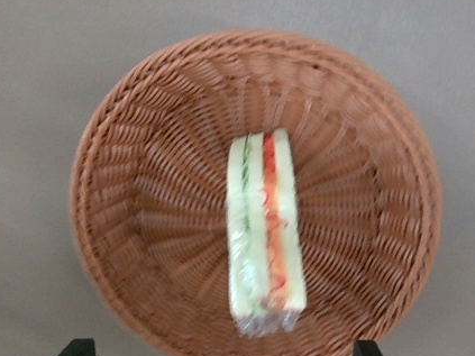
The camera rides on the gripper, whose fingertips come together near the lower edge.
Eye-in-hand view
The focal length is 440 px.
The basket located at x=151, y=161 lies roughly 25.5 centimeters from the fingertips.
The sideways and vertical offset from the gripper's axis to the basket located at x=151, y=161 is 8.3 centimeters to the left and 5.5 centimeters up.
